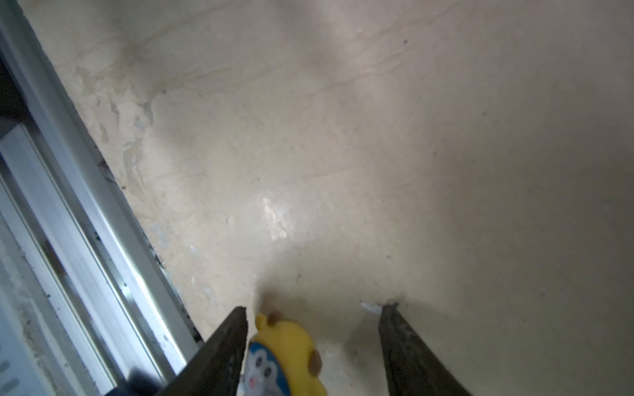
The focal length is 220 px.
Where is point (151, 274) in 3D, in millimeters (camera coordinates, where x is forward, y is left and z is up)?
(118, 85, -39)

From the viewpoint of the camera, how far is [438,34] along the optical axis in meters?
0.087

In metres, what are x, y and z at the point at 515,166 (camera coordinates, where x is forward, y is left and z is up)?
(0.086, -0.078, 0.010)

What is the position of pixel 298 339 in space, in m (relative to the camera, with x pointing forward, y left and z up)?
(0.091, 0.006, -0.055)

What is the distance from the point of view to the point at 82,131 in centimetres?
11.6

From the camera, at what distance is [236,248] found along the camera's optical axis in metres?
0.106

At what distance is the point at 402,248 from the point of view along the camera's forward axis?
95 mm

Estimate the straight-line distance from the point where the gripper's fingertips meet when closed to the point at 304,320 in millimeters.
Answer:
11

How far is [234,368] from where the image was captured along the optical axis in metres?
0.071

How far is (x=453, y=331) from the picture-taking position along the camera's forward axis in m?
0.094

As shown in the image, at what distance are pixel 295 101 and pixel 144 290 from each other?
0.120 m

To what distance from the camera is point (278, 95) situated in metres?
0.098

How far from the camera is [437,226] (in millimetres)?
92

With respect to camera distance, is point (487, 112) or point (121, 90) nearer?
point (487, 112)

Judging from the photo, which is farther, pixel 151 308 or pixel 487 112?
pixel 151 308

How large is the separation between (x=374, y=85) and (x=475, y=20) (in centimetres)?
4.2

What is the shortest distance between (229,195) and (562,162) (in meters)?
0.135

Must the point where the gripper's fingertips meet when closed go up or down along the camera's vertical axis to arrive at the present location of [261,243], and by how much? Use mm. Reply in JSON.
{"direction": "up", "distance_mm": 30}

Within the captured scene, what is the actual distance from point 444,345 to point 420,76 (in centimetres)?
10.5

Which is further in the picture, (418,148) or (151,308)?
(151,308)

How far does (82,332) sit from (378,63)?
0.657 ft

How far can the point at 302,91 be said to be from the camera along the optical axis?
0.315 feet

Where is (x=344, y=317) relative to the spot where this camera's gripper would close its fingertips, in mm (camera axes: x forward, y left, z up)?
(6, -15, -1)

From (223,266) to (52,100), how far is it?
122 mm

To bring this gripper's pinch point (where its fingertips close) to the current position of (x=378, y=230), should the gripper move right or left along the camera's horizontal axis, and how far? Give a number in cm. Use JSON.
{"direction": "right", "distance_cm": 2.9}
